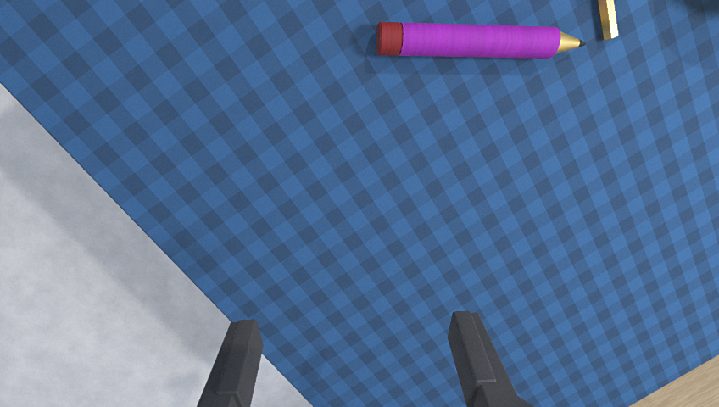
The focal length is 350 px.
- est. distance the marker at (471,41) to the hex key at (607,19): 95 mm
- the marker at (471,41) vs the spot at (19,226) nearer: The marker at (471,41)
- lens-to-hex key at (607,19) distance: 219 mm
- the spot at (393,339) → the spot at (459,176) length: 141 mm
- depth gap the spot at (194,310) vs the spot at (459,176): 716 mm
